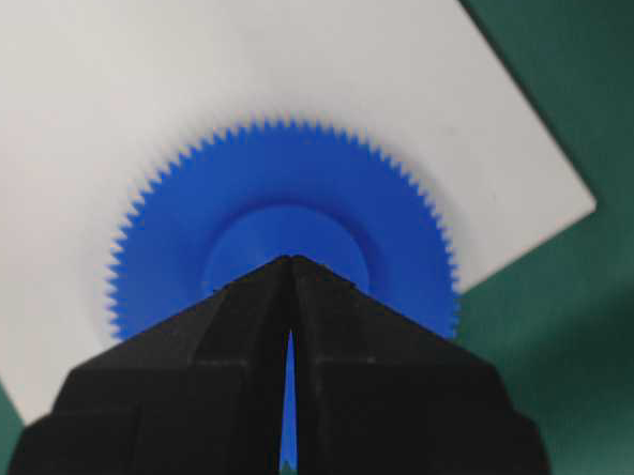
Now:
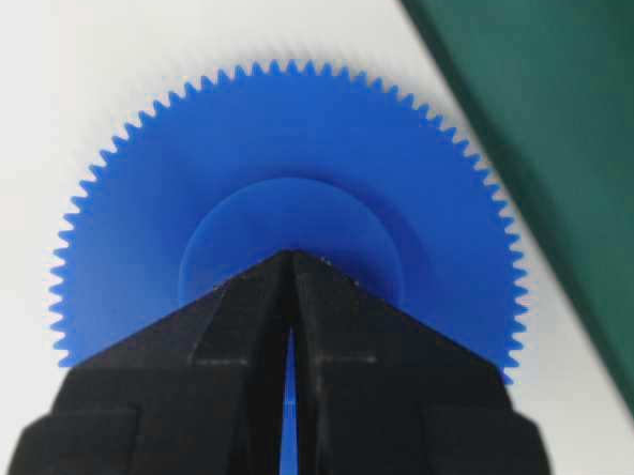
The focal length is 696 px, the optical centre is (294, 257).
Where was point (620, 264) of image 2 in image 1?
out of view
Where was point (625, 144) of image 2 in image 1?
out of view
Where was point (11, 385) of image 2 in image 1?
out of view
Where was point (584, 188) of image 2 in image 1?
out of view
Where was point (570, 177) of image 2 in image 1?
out of view
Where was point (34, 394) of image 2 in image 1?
out of view
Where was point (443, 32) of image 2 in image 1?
out of view
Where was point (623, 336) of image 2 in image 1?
out of view
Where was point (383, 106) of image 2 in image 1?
moved
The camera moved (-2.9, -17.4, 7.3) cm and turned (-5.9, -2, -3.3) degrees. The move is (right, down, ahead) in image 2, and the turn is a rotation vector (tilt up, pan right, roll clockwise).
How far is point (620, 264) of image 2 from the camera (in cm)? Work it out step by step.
In image 1: out of view, so can't triangulate
Depth ≈ 19.9 cm
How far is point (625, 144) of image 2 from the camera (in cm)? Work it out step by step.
In image 1: out of view, so can't triangulate
Depth ≈ 19.9 cm
